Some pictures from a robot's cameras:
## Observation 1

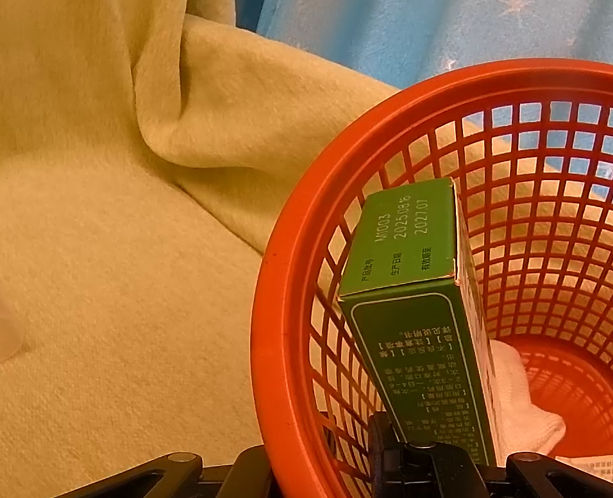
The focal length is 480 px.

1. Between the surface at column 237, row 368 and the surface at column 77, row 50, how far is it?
approx. 12.3 inches
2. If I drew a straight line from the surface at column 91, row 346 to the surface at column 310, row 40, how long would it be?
approx. 15.6 inches
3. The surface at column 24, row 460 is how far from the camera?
approx. 8.2 inches
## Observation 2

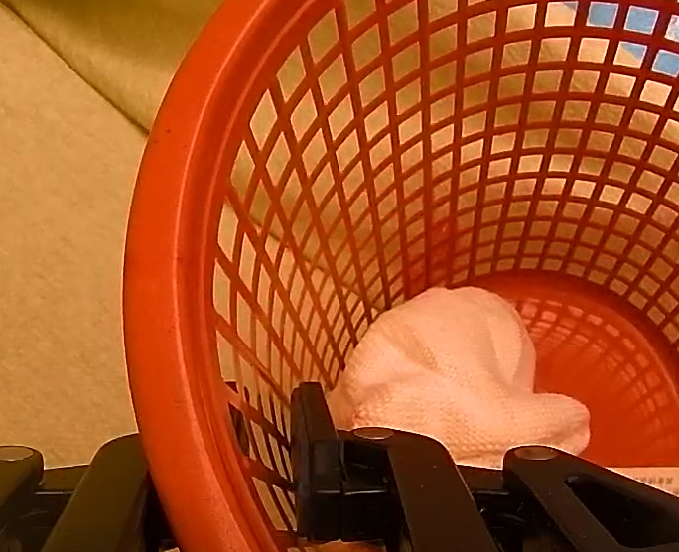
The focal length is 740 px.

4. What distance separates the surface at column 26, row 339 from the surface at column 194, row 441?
approx. 8.8 inches
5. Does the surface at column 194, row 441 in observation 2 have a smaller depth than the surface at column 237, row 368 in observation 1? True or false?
true
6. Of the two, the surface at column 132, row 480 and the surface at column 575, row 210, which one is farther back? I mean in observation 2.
the surface at column 575, row 210
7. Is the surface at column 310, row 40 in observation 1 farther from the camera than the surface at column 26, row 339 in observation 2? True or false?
true
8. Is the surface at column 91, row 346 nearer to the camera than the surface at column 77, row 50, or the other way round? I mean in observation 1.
the surface at column 91, row 346
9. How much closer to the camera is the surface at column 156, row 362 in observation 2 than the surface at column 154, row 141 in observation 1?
12.6 inches
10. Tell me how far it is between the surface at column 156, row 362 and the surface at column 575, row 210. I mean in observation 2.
approx. 6.6 inches
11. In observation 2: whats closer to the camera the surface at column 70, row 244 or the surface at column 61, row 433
the surface at column 61, row 433
